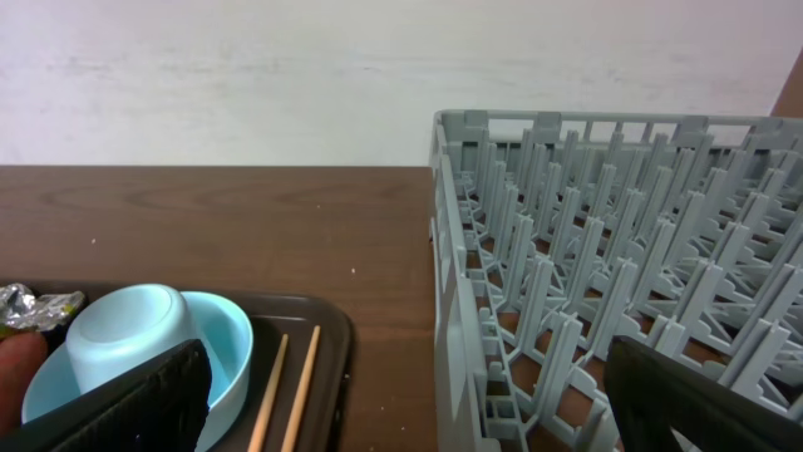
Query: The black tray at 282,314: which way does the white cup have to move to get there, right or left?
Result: right
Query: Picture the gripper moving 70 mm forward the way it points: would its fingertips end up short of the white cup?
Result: yes
